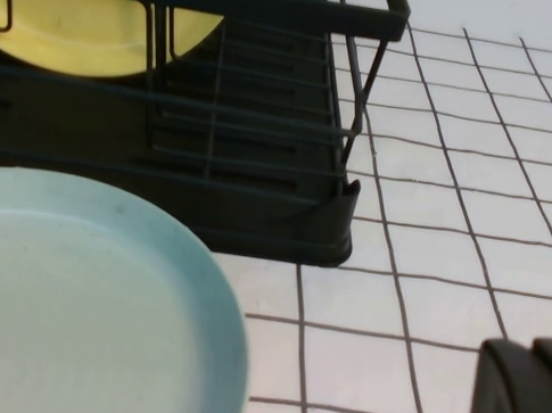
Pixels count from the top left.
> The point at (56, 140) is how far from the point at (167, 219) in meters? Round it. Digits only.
0.09
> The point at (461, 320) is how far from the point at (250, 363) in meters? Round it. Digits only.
0.13
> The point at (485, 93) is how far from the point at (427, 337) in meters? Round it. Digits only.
0.25
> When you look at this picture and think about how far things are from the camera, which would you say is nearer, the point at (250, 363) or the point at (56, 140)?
point at (250, 363)
